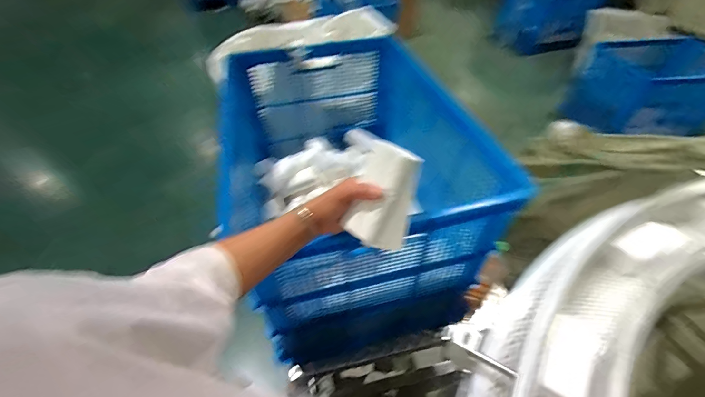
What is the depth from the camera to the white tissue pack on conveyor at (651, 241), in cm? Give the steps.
Edges: (611, 244), (691, 239)
Real span across the view ~ 15.9 cm
Span in the image = sqrt((691 - 611)**2 + (244 - 239)**2) = 80 px
Focal length ~ 330 px
Distance from the camera = focal length * real span / span in the image = 330 * 15.9 / 80 = 65.6 cm
